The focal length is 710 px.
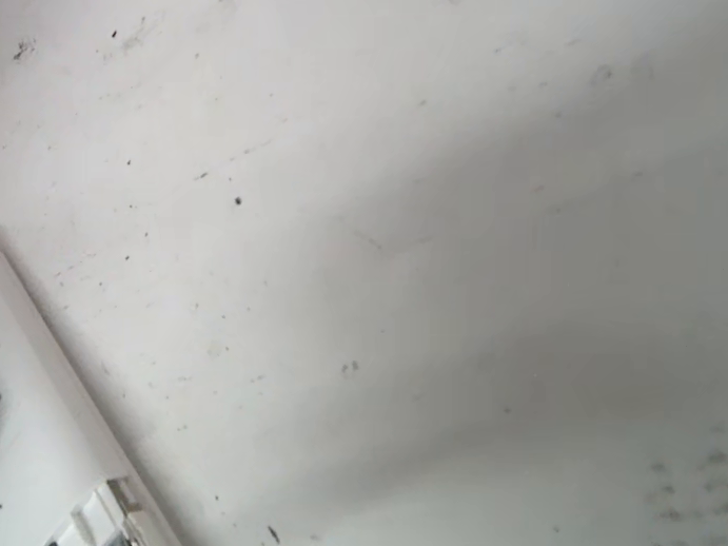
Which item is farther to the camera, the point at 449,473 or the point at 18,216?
the point at 18,216

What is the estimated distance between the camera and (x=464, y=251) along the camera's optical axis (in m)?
0.165

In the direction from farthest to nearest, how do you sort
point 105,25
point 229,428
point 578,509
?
1. point 105,25
2. point 229,428
3. point 578,509

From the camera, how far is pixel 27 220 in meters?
0.212

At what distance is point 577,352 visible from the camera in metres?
0.155

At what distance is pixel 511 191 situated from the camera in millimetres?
164

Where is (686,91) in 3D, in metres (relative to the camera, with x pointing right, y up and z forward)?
(0.055, 0.032, 0.157)

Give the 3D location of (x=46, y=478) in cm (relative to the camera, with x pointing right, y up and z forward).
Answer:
(-8.1, -5.1, 17.2)

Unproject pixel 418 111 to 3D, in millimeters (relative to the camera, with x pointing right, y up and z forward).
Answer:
(10, 35, 173)

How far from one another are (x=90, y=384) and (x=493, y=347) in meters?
0.107

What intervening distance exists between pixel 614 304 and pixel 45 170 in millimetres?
160

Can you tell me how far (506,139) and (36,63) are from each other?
15.5 cm

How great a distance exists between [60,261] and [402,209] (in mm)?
105

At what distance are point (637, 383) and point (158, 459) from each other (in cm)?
10.6

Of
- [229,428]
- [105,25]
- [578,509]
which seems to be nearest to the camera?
[578,509]

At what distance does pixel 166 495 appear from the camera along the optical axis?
18.0 cm

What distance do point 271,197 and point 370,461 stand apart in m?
0.063

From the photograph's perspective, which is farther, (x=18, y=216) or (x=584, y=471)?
(x=18, y=216)

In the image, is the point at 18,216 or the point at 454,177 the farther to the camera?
the point at 18,216

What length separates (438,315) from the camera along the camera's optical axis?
0.164 m

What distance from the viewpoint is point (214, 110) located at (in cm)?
19.3

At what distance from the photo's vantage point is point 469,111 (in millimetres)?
170

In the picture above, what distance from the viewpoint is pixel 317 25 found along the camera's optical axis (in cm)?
18.6
